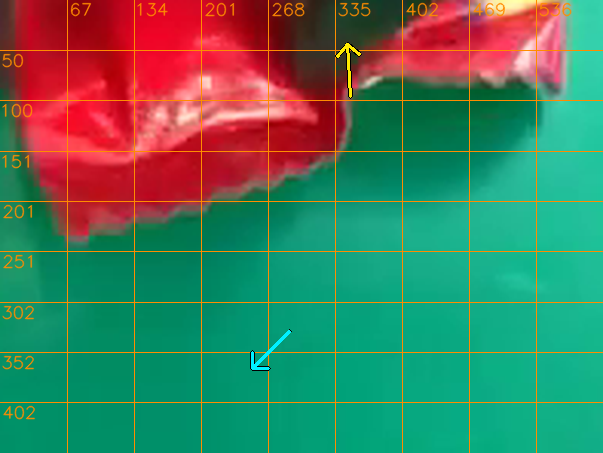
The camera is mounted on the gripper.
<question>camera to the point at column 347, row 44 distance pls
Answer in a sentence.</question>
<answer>Relative to the camera, the point at column 347, row 44 sits at a depth of 9.1 centimeters.</answer>
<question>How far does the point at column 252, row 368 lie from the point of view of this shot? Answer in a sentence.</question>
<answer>As far as I can tell, the point at column 252, row 368 is 9.7 centimeters from the camera.</answer>
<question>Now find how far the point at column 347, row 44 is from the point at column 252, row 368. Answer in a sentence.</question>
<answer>As the crow flies, the point at column 252, row 368 to the point at column 347, row 44 is 3.2 centimeters.</answer>
